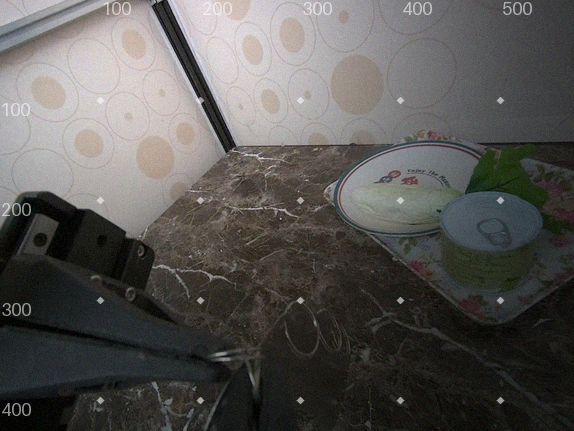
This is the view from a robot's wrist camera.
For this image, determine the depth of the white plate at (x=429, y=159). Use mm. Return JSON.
{"value_mm": 453}
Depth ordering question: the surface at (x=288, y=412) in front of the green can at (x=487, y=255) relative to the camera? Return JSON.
{"value": true}
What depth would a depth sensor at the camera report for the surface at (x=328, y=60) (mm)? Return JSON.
{"value_mm": 559}
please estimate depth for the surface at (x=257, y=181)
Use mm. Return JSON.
{"value_mm": 633}
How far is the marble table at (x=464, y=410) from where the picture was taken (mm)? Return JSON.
{"value_mm": 236}
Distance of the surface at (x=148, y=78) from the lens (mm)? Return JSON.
{"value_mm": 686}
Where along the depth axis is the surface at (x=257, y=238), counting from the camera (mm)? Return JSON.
{"value_mm": 486}
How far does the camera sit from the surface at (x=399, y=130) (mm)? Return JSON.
{"value_mm": 567}
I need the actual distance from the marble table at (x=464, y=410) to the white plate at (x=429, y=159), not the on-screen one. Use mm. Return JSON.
{"value_mm": 323}
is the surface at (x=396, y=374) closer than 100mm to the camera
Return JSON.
{"value": false}
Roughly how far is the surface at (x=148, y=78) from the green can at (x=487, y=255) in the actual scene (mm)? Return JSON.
{"value_mm": 768}
